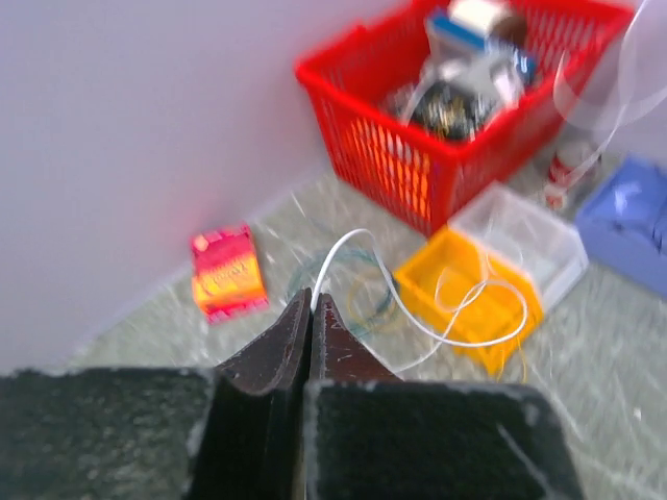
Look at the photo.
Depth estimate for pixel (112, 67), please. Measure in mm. 452 mm
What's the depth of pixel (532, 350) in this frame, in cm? 56.9 cm
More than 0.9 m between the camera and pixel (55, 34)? no
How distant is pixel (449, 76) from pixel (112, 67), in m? 0.449 m
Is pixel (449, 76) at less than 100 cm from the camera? yes
